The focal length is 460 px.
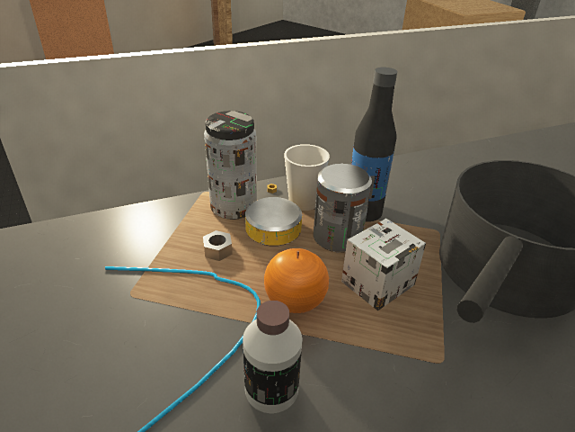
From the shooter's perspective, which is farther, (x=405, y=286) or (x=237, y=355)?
(x=405, y=286)

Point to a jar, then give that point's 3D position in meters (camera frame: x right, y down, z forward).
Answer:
(231, 163), at (-0.080, -0.075, 0.653)

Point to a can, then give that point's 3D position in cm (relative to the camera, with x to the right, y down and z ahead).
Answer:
(340, 205), at (7.1, -1.4, 61.0)

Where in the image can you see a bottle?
(271,358)

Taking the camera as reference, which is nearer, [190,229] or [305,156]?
[190,229]

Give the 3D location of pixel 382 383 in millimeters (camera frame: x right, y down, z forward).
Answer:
(102, 181, 493)

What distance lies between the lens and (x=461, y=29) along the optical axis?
110.9 centimetres

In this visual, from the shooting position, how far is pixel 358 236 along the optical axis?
0.576 m

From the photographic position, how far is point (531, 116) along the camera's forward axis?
1384 mm

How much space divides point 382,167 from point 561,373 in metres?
0.337

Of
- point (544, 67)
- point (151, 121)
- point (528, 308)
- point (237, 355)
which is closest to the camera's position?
point (237, 355)

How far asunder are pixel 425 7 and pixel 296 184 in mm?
1324

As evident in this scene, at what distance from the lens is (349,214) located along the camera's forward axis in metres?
0.619

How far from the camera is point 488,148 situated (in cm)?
94.0

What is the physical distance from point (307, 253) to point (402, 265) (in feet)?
0.381

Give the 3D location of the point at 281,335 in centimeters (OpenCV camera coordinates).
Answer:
(-0.5, 10.8, 41.4)

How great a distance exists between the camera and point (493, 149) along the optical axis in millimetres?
937

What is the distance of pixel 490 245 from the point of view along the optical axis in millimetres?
547

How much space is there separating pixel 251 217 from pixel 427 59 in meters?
0.715

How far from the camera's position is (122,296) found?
1.913 feet
